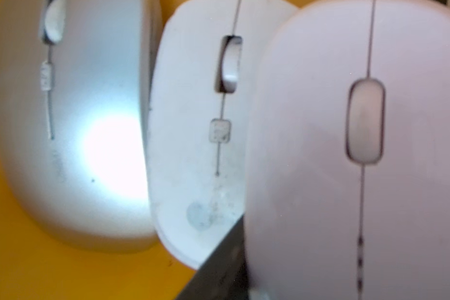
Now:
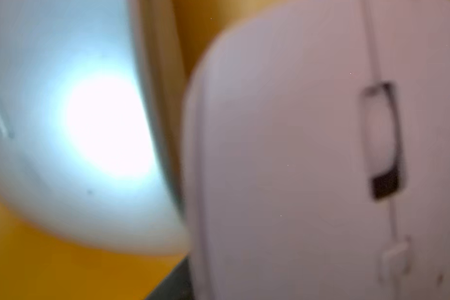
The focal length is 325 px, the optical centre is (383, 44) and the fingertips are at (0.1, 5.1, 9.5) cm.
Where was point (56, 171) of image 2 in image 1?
[74, 165]
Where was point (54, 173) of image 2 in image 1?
[73, 166]
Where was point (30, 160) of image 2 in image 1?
[60, 155]
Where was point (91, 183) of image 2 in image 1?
[94, 175]
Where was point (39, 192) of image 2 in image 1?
[56, 183]
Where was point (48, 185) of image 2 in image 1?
[65, 176]
